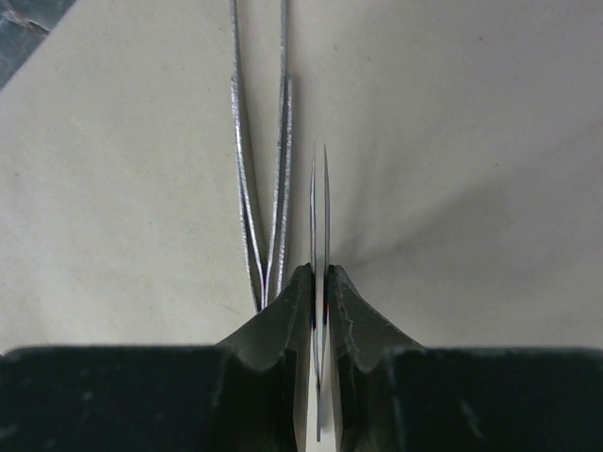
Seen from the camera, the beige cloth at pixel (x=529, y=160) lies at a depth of 126 millimetres.
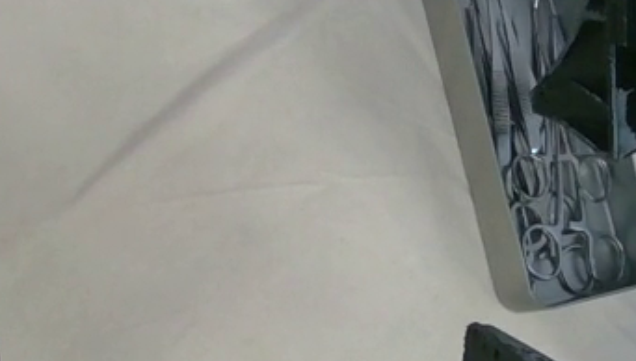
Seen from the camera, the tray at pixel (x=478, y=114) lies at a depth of 460 millimetres.
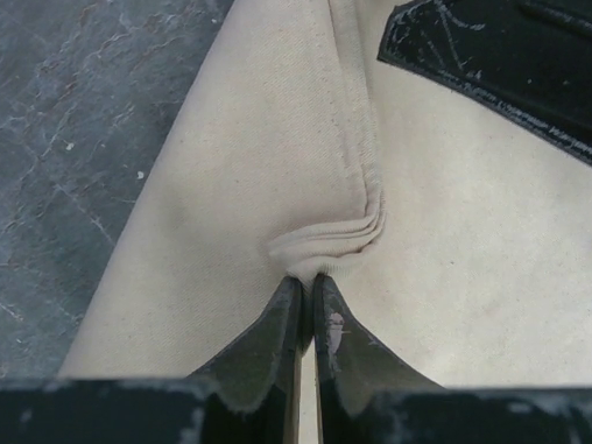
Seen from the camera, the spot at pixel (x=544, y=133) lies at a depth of 114 millimetres.
